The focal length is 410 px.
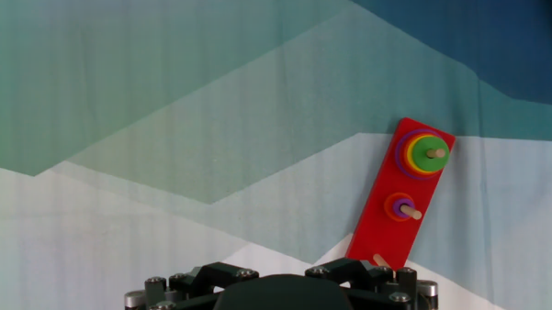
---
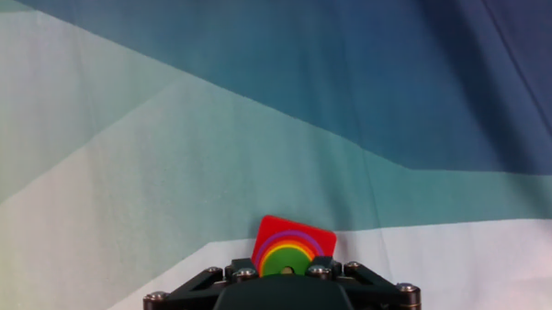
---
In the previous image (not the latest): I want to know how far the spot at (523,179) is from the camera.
443 millimetres
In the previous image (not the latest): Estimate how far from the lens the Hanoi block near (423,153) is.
401 millimetres
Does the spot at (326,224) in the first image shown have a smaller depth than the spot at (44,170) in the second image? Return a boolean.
false
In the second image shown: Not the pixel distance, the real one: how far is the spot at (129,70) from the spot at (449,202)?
276 millimetres
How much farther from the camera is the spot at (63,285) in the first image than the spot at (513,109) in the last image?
127 millimetres
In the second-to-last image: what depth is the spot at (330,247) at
445 millimetres
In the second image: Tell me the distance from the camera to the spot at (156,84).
340 millimetres
